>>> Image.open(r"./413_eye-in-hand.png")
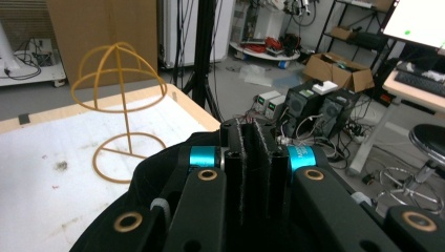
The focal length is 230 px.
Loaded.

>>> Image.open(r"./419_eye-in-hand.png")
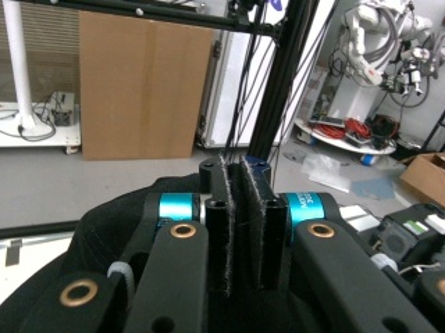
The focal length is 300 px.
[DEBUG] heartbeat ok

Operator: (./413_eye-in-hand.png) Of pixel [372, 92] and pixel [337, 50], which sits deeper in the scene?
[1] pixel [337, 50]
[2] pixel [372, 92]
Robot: [1]
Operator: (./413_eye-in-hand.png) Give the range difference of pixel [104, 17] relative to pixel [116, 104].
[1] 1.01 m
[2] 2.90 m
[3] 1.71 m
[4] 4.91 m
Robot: [1]
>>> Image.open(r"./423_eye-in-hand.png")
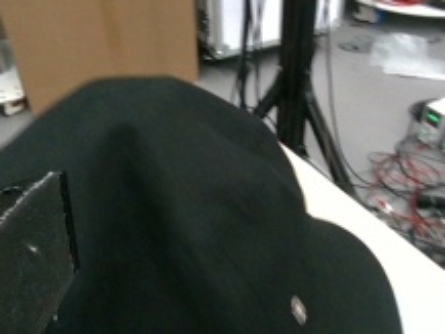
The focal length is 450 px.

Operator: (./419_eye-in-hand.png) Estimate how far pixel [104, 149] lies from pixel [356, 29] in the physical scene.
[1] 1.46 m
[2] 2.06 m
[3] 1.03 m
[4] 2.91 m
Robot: [2]
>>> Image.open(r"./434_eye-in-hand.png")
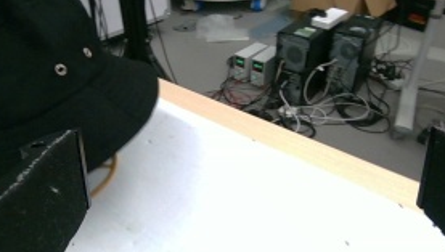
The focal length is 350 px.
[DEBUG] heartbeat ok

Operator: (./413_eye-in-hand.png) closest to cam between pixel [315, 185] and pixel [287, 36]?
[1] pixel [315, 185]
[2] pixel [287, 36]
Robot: [1]
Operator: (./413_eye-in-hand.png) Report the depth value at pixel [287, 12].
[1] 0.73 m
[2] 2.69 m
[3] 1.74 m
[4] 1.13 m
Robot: [2]
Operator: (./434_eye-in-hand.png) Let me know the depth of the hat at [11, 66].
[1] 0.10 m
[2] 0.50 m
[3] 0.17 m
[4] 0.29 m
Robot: [4]
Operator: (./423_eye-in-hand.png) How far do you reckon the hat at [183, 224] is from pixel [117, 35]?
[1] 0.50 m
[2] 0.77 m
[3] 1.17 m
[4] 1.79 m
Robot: [4]
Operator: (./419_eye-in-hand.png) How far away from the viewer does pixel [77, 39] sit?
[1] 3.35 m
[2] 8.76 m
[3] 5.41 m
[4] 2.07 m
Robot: [4]
